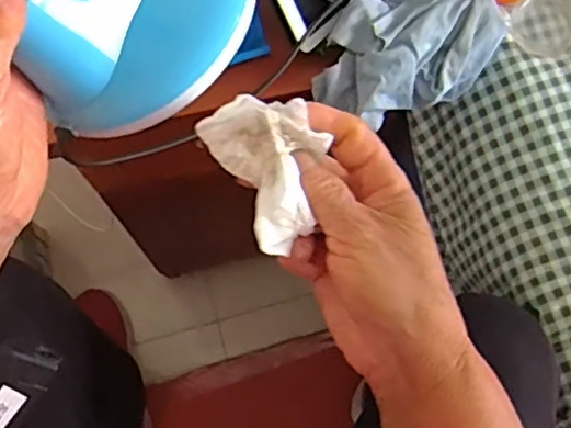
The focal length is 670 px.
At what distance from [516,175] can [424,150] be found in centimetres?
10.5

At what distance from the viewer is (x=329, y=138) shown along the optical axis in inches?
12.92

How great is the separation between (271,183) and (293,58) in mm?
295

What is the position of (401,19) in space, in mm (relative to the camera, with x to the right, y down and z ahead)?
(99, -165, 565)

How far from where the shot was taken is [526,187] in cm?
59.2

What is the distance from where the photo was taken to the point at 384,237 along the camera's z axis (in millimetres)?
303

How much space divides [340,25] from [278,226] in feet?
0.998

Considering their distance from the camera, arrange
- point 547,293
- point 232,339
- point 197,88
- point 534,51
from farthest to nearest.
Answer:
1. point 232,339
2. point 534,51
3. point 547,293
4. point 197,88

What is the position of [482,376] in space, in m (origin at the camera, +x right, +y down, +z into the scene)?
(0.089, 0.073, 0.298)

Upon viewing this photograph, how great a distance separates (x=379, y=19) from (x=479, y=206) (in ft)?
0.646

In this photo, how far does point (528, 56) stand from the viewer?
2.040 ft

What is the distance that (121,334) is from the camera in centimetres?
99.4

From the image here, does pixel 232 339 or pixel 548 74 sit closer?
pixel 548 74

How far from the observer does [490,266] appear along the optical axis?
0.612m

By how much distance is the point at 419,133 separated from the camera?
26.39 inches

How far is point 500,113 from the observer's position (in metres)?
0.612

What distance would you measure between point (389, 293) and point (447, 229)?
39.7 centimetres

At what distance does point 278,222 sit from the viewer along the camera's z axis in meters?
0.315

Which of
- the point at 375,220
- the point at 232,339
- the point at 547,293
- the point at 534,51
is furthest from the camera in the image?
the point at 232,339

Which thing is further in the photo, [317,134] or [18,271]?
[18,271]

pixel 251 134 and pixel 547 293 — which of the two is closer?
pixel 251 134

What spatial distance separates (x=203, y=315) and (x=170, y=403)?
13.6 cm

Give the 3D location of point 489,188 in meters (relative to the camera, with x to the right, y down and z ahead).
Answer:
(0.188, -0.024, 0.610)
